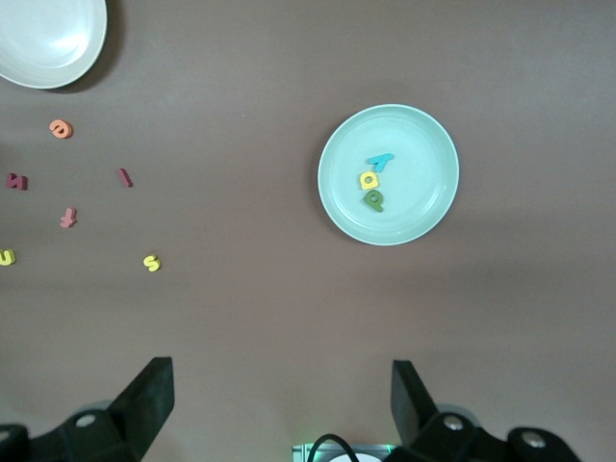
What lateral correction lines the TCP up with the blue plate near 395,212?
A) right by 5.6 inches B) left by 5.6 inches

A) right by 5.6 inches

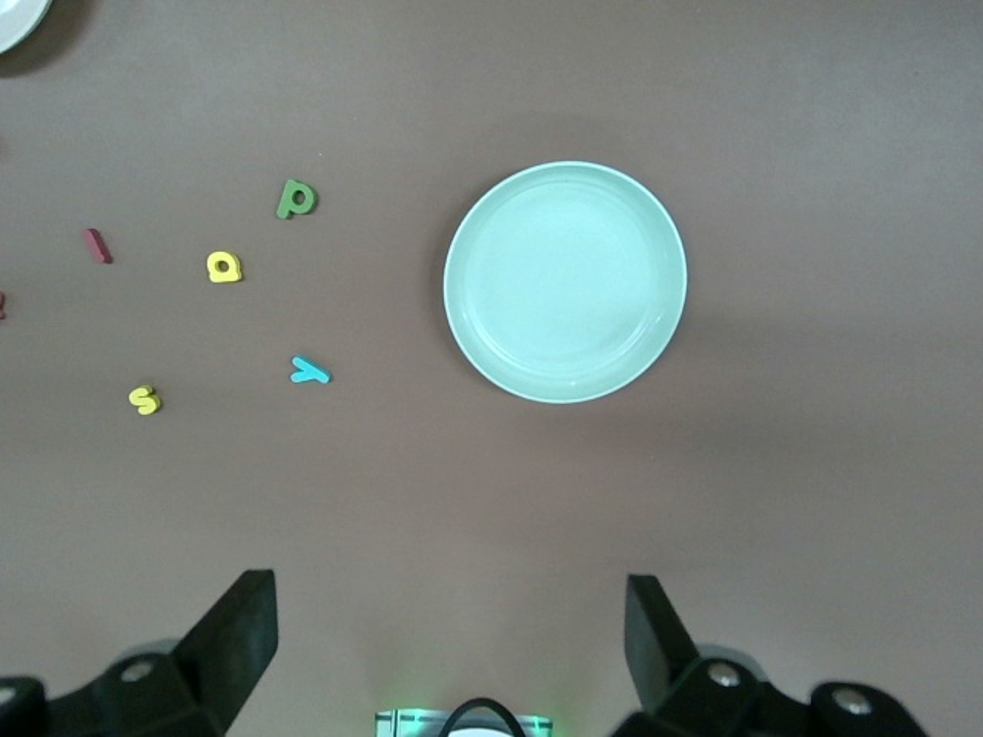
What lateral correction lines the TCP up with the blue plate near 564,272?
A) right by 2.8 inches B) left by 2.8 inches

A) right by 2.8 inches

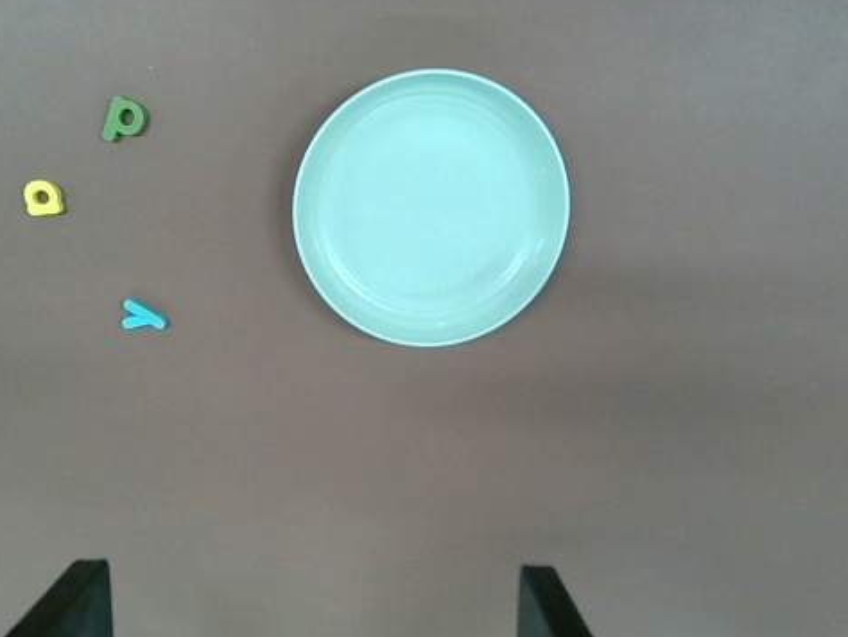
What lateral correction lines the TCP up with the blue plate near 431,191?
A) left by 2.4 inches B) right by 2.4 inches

B) right by 2.4 inches

